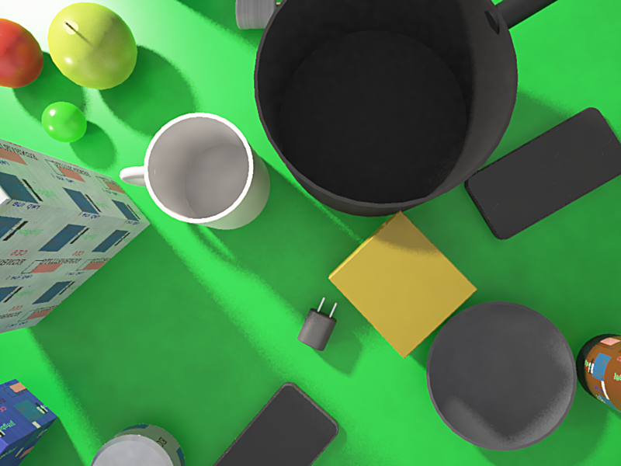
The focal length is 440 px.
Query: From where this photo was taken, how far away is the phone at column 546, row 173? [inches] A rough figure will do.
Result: 17 inches
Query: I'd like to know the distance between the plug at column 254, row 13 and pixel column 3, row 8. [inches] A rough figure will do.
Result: 11 inches
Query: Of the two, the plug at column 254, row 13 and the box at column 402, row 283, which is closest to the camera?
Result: The box
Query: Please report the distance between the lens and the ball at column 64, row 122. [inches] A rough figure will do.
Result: 17 inches
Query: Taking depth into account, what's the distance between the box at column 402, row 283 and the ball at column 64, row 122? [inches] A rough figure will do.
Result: 14 inches
